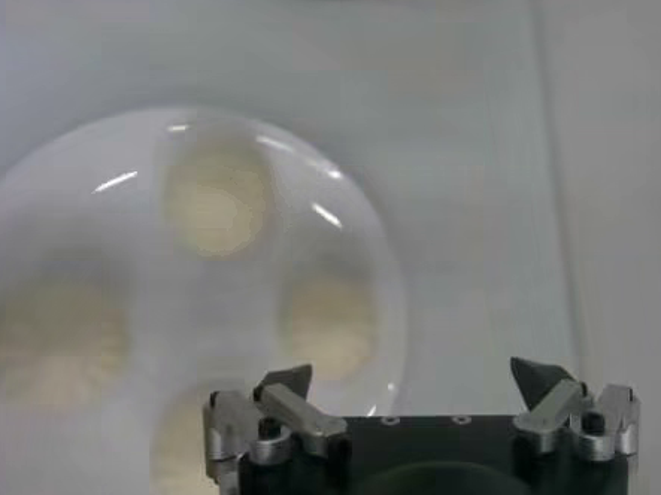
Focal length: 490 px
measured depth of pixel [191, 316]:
392 mm
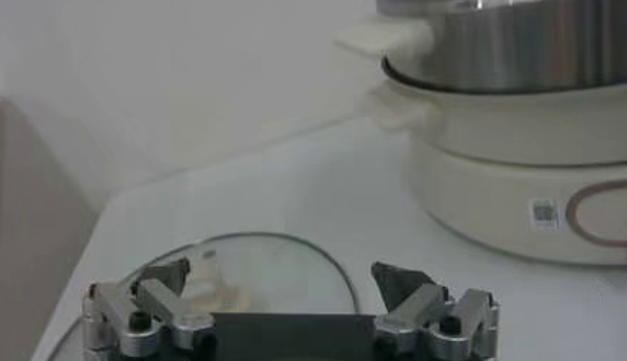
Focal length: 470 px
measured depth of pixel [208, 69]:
656 mm
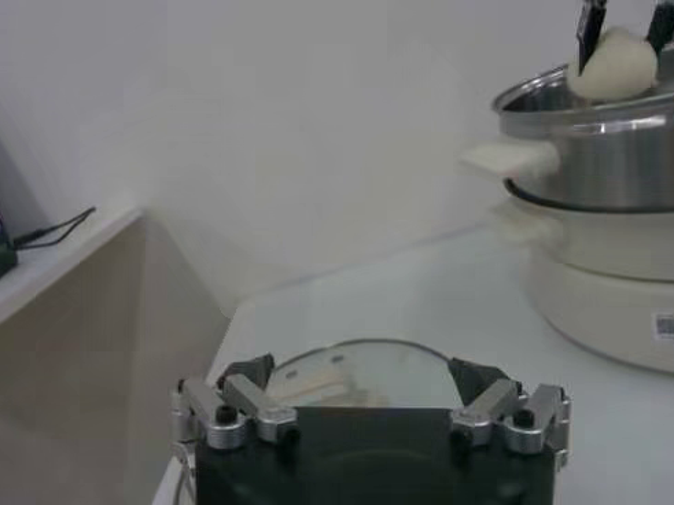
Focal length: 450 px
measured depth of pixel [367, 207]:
705 mm
